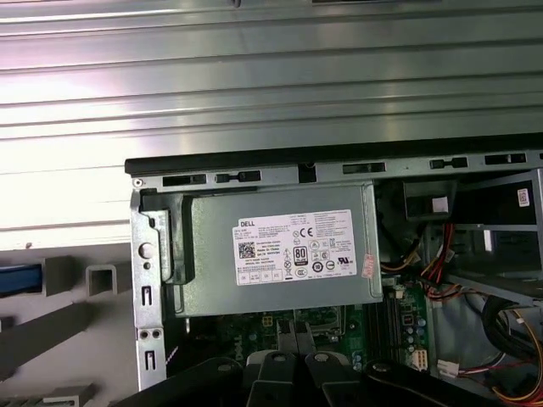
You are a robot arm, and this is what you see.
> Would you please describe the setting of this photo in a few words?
An opened desktop computer case
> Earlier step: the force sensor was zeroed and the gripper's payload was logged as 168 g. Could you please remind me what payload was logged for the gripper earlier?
The logged payload was 168 g.
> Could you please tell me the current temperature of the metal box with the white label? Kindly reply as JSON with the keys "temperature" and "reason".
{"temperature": null, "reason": "The temperature can't be told from a photo."}
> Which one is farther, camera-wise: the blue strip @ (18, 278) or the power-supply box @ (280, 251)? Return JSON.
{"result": "blue strip"}
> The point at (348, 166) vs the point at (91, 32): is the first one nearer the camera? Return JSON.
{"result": true}
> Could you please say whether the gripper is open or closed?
The gripper looks closed, with its fingertips together.
